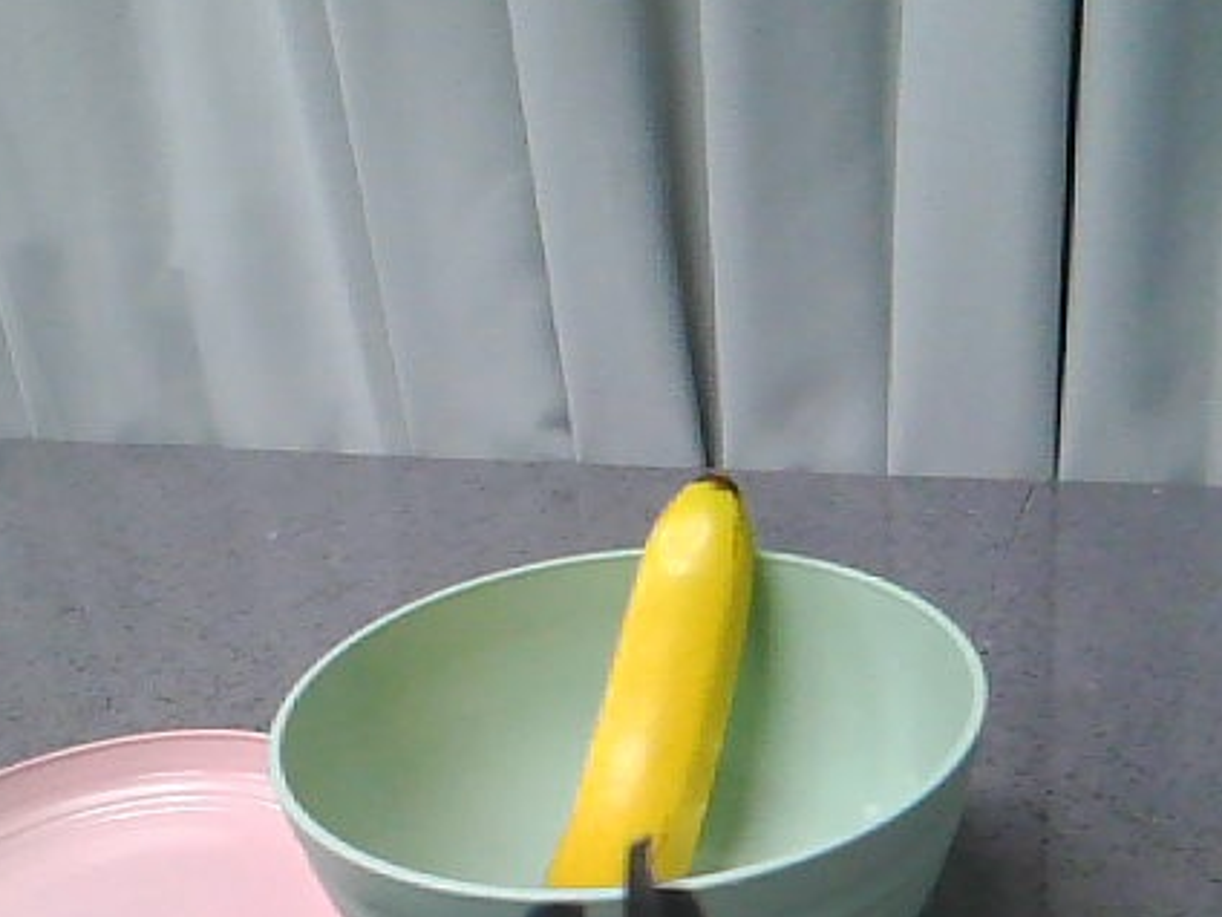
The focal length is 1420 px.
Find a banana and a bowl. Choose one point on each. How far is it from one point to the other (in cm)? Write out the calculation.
Banana: at (647, 780), depth ~ 42.2 cm
Bowl: at (430, 745), depth ~ 46.5 cm
Difference across the image ~ 7.0 cm
Depth difference = 46.5 - 42.2 = 4.3 cm
Distance = sqrt(difference across the image**2 + depth difference**2) = sqrt(7.0**2 + 4.3**2) = 8.2 cm
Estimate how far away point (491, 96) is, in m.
0.80
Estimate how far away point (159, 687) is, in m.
0.66
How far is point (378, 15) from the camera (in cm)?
80.0
